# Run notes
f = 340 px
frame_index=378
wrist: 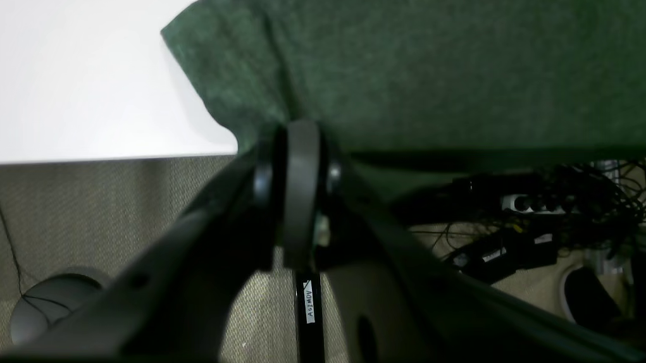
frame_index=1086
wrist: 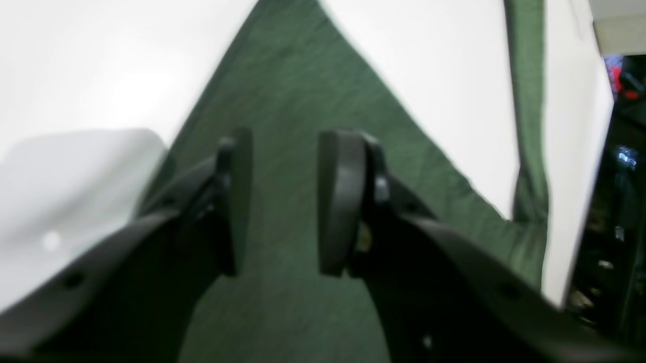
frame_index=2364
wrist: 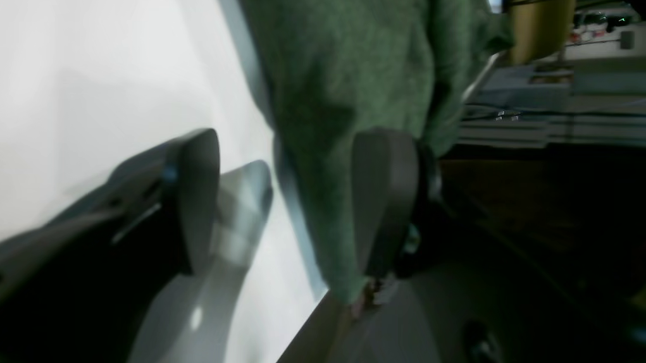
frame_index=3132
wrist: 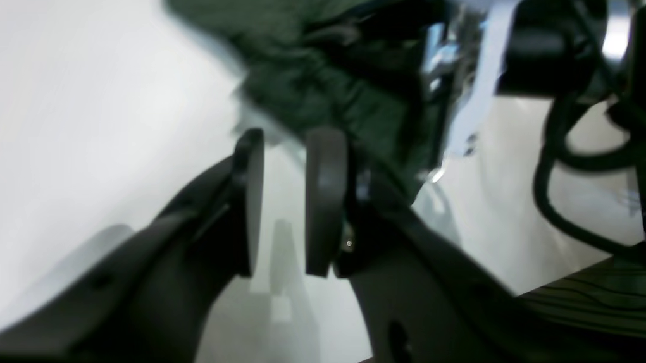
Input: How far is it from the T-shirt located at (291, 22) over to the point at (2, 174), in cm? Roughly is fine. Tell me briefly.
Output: Around 19 centimetres.
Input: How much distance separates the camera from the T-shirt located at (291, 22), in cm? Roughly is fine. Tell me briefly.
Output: Close to 24 centimetres.
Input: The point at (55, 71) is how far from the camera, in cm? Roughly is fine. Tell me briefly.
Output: 16 centimetres from the camera.
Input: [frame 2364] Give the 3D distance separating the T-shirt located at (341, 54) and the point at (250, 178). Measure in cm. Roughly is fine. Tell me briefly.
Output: About 6 centimetres.
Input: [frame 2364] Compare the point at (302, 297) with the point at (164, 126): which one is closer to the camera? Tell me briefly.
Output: The point at (164, 126).
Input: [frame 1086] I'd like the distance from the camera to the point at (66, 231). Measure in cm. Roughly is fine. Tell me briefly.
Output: Around 15 centimetres.
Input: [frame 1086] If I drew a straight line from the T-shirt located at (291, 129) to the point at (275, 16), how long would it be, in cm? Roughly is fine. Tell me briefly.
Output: Best guess: 7 centimetres.
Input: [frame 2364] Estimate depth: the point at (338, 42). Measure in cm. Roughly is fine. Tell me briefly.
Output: Close to 12 centimetres.
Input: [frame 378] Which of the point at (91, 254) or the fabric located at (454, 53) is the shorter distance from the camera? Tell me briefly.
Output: The fabric located at (454, 53), I think.
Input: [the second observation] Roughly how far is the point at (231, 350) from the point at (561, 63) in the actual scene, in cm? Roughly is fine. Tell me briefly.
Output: ~61 centimetres
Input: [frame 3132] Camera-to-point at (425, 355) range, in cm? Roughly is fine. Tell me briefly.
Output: The camera is 7 centimetres from the point at (425, 355).
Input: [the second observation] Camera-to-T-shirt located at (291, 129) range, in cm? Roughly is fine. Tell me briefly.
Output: The camera is 22 centimetres from the T-shirt located at (291, 129).
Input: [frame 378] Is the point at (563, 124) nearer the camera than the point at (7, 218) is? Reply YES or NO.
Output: YES
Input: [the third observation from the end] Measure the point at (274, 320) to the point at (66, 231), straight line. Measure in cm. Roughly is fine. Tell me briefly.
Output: My estimate is 14 centimetres.
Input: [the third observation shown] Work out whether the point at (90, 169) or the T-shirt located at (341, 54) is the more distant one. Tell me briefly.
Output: The T-shirt located at (341, 54), it's more distant.
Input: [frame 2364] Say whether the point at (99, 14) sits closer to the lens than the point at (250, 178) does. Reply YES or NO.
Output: YES
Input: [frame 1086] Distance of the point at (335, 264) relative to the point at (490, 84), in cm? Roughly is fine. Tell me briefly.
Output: They're about 38 centimetres apart.
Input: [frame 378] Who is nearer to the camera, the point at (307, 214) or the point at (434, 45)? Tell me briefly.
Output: The point at (307, 214), I think.
